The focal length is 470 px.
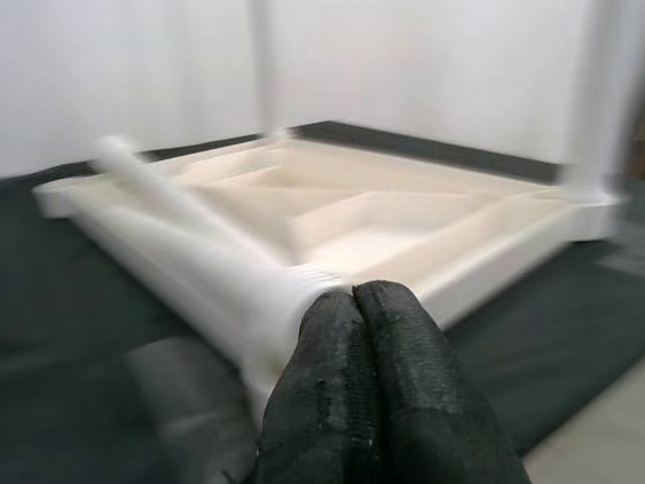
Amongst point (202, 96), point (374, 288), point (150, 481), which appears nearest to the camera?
point (374, 288)

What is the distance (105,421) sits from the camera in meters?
0.251

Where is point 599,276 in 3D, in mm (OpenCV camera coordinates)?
(214, 27, 355)

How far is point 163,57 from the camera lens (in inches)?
32.49

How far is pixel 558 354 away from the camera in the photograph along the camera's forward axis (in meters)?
0.282

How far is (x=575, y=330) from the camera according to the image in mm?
302

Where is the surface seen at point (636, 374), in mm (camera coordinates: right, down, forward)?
(191, 81, 279)

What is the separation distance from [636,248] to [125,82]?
0.785 metres

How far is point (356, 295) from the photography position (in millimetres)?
91

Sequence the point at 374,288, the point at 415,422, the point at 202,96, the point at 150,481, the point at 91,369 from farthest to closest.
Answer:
the point at 202,96, the point at 91,369, the point at 150,481, the point at 374,288, the point at 415,422

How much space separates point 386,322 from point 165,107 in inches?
34.08

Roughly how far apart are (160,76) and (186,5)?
128 mm

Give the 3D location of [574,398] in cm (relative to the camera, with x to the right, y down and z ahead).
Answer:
(13.8, 8.6, 25.1)

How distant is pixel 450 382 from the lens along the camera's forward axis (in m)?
0.063

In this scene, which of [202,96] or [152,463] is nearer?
[152,463]

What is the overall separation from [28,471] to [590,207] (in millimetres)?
427

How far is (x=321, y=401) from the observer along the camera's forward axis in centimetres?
6.1

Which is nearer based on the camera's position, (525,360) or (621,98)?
(525,360)

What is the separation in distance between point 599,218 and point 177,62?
0.726 metres

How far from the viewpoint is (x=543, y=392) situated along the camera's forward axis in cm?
25.6

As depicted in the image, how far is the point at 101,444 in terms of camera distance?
0.778 feet

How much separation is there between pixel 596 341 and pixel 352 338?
0.282m

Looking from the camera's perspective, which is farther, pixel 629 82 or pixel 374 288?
pixel 629 82
